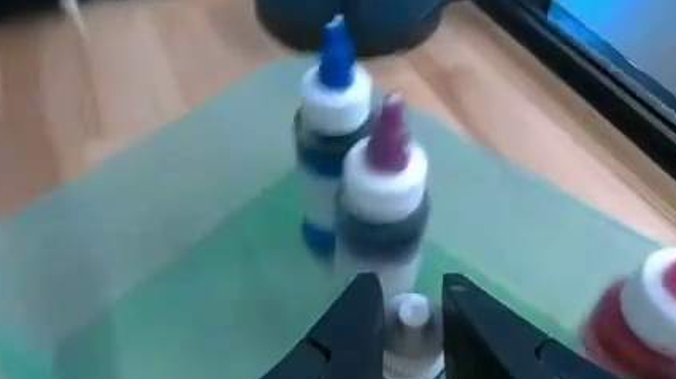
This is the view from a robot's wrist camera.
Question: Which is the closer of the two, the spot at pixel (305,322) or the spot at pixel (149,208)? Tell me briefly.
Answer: the spot at pixel (305,322)

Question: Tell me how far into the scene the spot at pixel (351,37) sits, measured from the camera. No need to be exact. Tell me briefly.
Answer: 0.36 metres or so.

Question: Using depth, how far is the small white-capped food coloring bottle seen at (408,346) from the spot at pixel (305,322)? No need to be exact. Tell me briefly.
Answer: They're about 0.14 metres apart.

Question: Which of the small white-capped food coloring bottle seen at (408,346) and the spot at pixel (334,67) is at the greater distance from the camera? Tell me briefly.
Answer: My answer is the spot at pixel (334,67).

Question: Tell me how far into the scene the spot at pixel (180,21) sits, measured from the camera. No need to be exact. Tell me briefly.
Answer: The spot at pixel (180,21) sits about 0.41 metres away.

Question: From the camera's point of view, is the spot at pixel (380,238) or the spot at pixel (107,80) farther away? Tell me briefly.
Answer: That's the spot at pixel (107,80).

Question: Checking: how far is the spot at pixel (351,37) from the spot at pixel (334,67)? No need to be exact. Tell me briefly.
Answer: approx 0.18 metres

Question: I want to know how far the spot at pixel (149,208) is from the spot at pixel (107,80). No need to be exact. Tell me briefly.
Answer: Looks like 0.13 metres.

